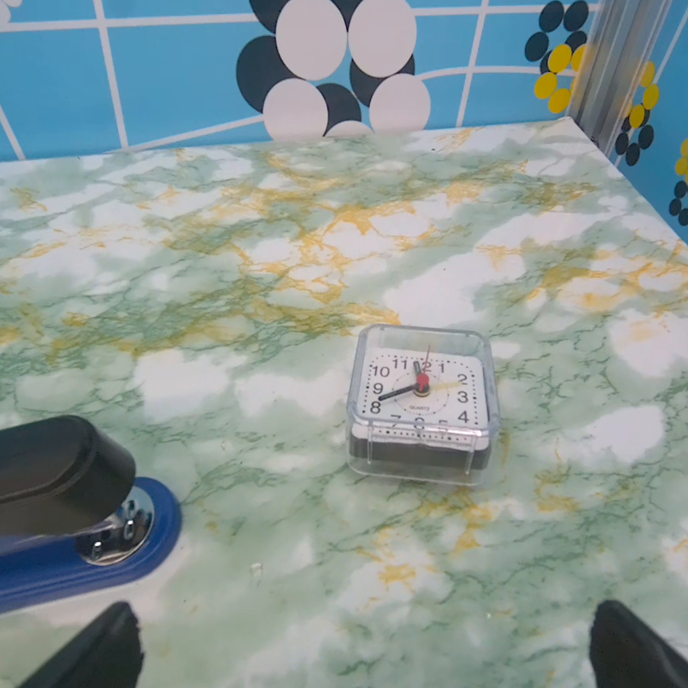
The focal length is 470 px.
Input: Which side would I find the blue-and-black stapler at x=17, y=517 on relative to my fingers, left or right?
Output: left
Input: After a 1 inch push forward along its pointing axis, is the end effector still shy of the blue-and-black stapler? Reply YES or NO.
Output: YES.
